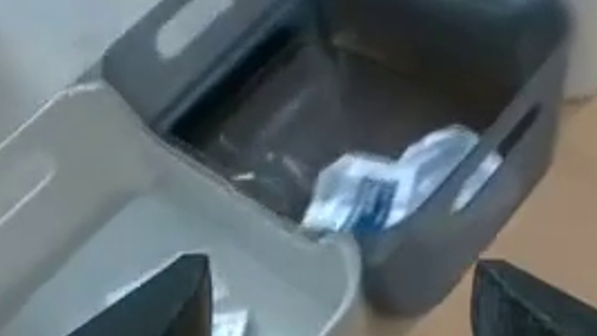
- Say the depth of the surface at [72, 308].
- 36.4 cm
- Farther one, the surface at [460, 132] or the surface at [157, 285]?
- the surface at [460, 132]
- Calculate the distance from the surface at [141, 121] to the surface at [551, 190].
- 19.6 cm
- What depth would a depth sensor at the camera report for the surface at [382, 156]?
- 37.1 cm
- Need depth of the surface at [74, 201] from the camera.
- 37.5 cm
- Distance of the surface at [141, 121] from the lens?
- 34.8 cm
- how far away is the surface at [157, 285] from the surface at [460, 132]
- 28.0 cm
